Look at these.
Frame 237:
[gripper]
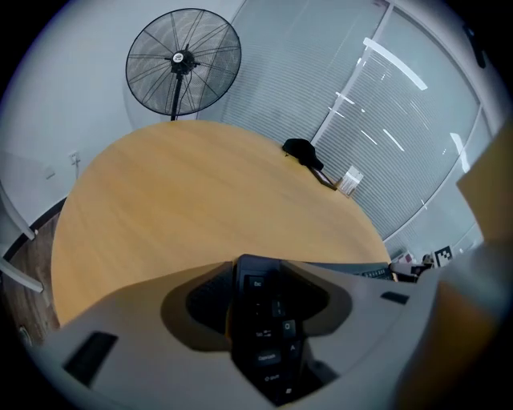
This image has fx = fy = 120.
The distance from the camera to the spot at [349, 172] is 0.51 m.
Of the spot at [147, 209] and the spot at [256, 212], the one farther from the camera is the spot at [256, 212].
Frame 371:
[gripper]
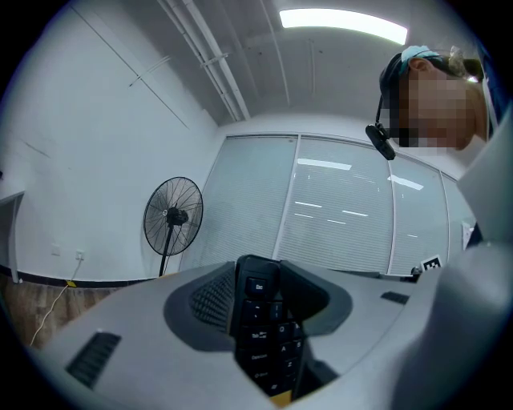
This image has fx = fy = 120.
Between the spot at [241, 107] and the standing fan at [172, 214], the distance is 1.64 m.
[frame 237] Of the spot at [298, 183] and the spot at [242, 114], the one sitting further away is the spot at [242, 114].
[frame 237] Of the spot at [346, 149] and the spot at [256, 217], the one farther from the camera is the spot at [346, 149].
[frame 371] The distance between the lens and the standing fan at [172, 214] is 1.00 m.
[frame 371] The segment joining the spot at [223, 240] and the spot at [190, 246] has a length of 0.46 m.
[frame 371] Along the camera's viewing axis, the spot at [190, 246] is 1.28 m out.
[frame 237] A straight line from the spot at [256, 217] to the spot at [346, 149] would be 0.87 m long.
